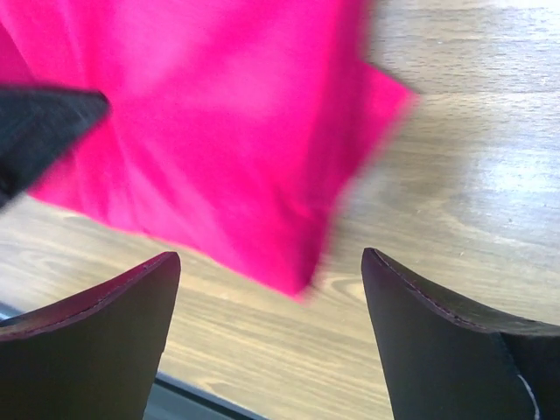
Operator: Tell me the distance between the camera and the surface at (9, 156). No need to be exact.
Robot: The camera is 18 cm from the surface at (9, 156).
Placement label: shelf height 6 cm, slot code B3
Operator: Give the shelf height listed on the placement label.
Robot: 6 cm
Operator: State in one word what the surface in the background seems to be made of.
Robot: wood
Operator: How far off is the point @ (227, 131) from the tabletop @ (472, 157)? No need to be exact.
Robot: I get 12 cm.
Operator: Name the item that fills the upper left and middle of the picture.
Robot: a bright pink cloth
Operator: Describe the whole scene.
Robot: A bright pink piece of fabric lies on or hangs over a light wood-grain surface. Two dark gripper fingers reach in from the bottom corners, and another dark, blurry object pokes in from the left edge. Light reflects off the surface on the right side.
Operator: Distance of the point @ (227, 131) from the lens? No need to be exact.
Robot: 19 cm, roughly.
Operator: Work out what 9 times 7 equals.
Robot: 63
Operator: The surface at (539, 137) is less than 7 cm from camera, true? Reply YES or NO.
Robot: NO
